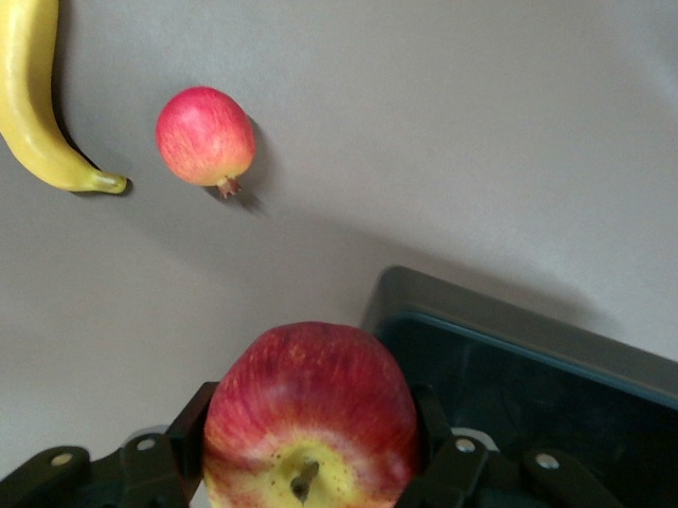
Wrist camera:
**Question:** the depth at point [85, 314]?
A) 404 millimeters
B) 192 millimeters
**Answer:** A

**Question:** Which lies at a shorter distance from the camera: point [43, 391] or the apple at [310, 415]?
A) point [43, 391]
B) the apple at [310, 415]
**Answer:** B

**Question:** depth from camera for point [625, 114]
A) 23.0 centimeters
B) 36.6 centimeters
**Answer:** B

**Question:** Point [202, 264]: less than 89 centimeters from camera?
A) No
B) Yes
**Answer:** B

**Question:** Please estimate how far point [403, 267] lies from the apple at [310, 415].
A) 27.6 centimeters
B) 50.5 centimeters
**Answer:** A

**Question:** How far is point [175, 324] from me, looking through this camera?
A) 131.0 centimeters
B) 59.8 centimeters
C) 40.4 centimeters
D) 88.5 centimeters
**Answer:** C

